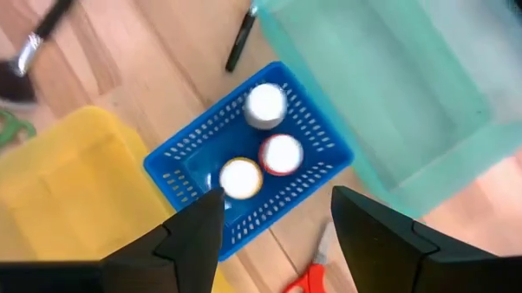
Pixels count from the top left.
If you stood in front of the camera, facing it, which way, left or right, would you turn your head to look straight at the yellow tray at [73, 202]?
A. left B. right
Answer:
B
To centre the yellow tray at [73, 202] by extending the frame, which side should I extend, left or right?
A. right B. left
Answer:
B
